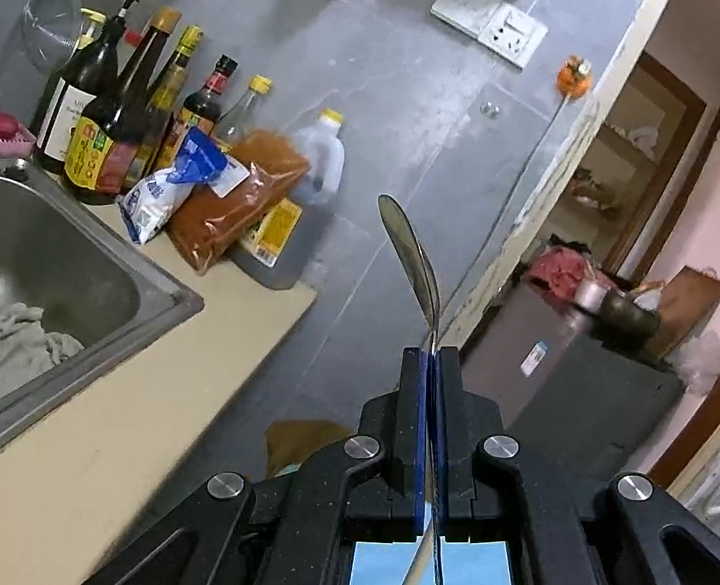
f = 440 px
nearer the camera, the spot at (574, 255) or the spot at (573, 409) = the spot at (573, 409)
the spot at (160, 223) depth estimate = 512 mm
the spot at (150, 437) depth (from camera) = 273 mm
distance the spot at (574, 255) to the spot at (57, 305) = 1774 mm
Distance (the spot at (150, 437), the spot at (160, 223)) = 322 mm
